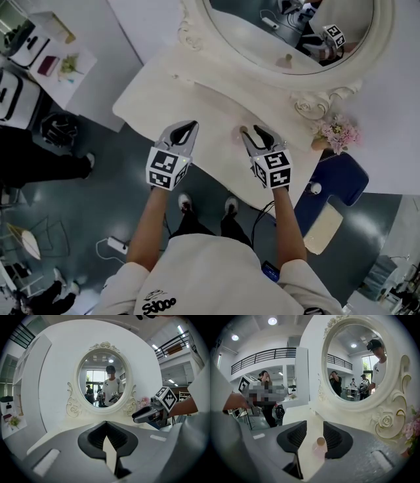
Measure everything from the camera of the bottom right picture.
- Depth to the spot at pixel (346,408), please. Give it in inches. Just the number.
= 10.0
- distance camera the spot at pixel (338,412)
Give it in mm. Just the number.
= 326
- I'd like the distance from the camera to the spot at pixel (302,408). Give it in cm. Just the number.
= 62.4
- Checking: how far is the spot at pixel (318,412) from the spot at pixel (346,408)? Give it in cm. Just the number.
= 21.0
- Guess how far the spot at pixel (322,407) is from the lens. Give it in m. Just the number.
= 0.460
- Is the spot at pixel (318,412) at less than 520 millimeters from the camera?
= yes
